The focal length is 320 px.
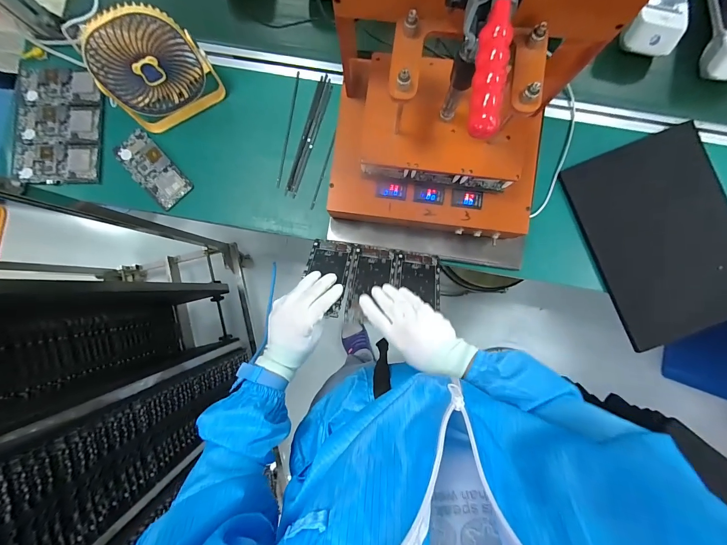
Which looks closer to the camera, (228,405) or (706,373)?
(228,405)

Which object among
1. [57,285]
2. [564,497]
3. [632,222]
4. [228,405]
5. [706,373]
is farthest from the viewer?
[706,373]

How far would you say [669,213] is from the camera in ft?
1.870

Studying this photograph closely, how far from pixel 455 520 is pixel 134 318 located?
100.7 cm

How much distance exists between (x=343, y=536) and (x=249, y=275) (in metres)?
1.206

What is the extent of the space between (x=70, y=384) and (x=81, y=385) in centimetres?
2.6

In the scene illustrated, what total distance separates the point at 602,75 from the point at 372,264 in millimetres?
599

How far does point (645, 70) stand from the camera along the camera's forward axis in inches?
24.53

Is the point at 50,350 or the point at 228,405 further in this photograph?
the point at 50,350

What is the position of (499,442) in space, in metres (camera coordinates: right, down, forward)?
(0.108, 0.135, 0.255)

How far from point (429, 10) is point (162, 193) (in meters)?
0.522

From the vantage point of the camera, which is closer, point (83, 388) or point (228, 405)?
point (228, 405)

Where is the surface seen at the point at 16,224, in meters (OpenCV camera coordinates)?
(-1.386, -0.190, 1.276)

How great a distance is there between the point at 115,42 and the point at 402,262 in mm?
553

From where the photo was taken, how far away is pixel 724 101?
623mm

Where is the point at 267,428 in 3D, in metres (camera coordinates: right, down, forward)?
(-0.119, 0.195, 0.398)

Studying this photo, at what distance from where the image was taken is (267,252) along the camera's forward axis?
51.89 inches

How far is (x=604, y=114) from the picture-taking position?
0.627 meters

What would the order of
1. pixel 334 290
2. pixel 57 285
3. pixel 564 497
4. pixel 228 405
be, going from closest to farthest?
pixel 564 497, pixel 228 405, pixel 334 290, pixel 57 285

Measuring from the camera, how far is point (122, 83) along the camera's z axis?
1.708 feet

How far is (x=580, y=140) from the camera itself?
1.929 feet

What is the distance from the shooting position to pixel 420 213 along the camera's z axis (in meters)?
0.505

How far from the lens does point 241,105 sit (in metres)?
0.610
